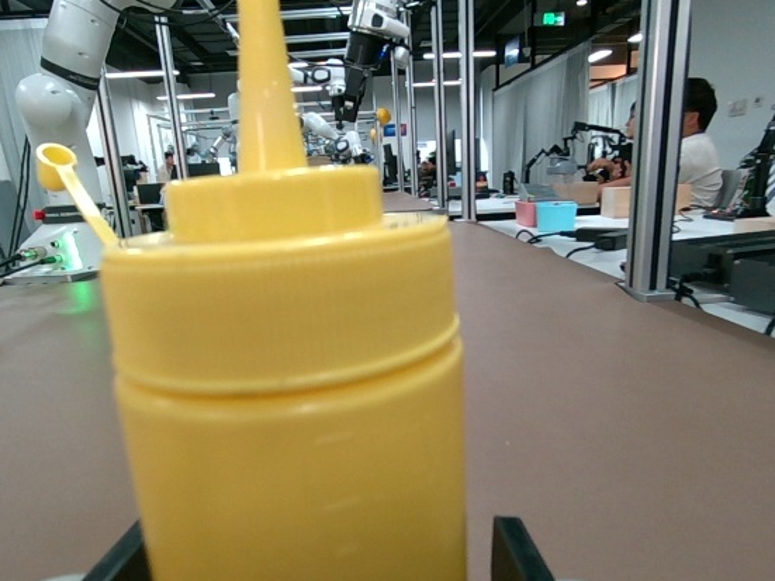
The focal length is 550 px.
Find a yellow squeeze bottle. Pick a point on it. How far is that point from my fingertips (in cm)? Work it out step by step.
Where the fingertips would meet: pixel (337, 528), depth ~ 16.4 cm
Yellow squeeze bottle: pixel (283, 327), depth ~ 7.9 cm
Forward = object depth - fingertip depth = 7.9 - 16.4 = -8.5 cm
Right of the fingertips ~ -0.2 cm
Down from the fingertips ~ -6.0 cm
Total distance = sqrt(forward**2 + right**2 + down**2) = sqrt((-8.5)**2 + (-0.2)**2 + (-6.0)**2) = 10.4 cm
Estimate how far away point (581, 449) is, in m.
0.335
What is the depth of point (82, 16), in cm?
104.9
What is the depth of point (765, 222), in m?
1.052
